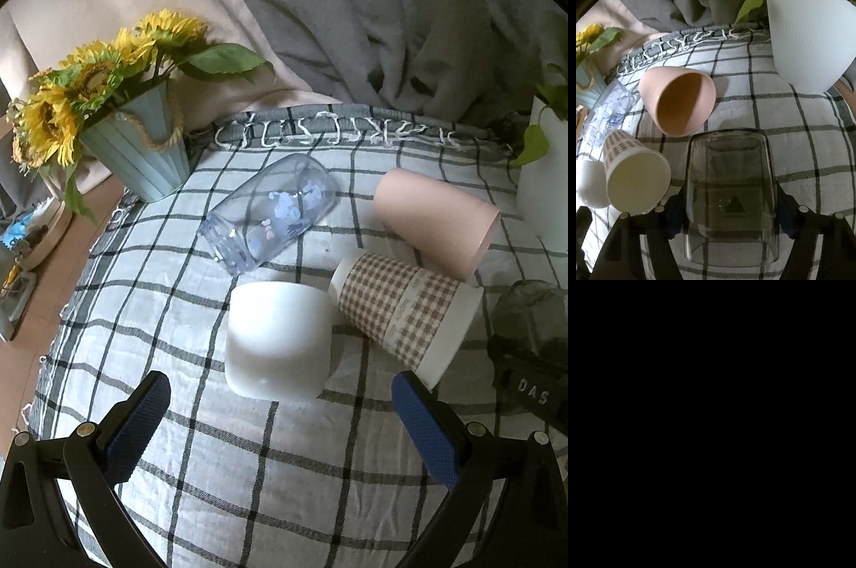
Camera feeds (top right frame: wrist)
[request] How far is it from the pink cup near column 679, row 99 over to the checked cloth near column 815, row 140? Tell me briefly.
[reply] My estimate is 171 mm.
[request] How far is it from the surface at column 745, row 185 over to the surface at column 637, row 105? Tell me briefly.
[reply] My estimate is 228 mm.
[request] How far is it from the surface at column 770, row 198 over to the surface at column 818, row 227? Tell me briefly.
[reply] My estimate is 40 mm.
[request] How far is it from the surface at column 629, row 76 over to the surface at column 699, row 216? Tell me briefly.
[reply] My estimate is 395 mm.
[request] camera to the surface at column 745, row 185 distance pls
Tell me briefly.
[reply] I'd estimate 83 mm.
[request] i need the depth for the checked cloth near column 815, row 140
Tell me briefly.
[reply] About 119 mm.
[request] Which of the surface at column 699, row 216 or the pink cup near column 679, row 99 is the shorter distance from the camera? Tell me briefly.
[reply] That's the surface at column 699, row 216.
